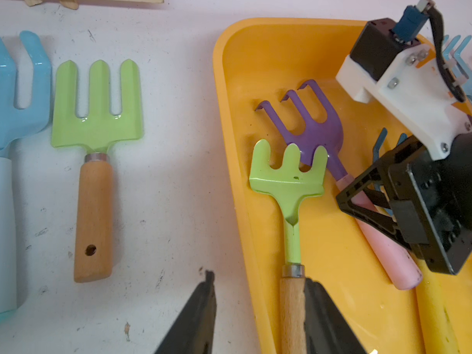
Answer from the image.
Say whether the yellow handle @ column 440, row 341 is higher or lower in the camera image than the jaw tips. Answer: Lower.
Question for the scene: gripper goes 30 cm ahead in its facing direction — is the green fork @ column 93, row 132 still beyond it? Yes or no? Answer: No.
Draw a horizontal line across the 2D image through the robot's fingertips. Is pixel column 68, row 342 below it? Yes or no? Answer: Yes.
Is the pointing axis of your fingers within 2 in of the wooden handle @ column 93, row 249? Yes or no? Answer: No.
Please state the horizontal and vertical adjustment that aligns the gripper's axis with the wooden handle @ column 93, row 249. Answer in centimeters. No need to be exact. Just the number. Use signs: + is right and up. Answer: (-11, -5)
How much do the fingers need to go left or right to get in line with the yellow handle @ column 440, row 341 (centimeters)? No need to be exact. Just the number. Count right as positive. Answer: 15
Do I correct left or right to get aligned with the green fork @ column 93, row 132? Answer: left
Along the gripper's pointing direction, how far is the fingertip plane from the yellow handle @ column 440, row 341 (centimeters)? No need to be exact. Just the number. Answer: 6
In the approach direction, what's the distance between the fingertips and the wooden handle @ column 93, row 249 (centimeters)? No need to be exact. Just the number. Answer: 7
